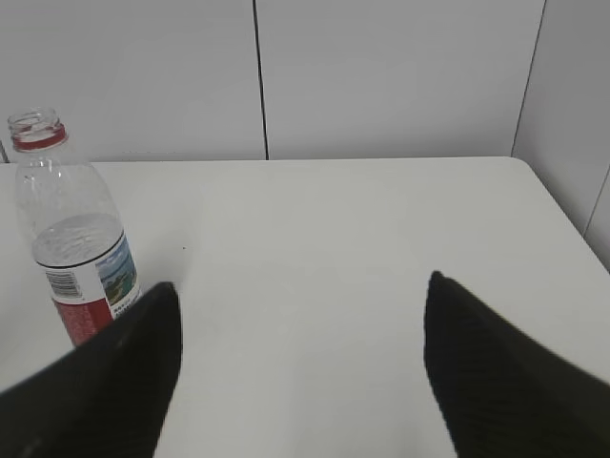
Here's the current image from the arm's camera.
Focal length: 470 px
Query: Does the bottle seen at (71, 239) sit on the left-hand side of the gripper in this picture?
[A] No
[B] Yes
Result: [B] Yes
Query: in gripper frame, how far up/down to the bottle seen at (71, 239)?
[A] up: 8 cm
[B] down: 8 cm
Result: [B] down: 8 cm
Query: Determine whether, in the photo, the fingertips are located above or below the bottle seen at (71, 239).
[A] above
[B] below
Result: [B] below
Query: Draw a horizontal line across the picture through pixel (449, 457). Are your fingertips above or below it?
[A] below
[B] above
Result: [B] above
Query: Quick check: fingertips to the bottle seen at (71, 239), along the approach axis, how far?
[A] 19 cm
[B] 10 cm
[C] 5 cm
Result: [A] 19 cm
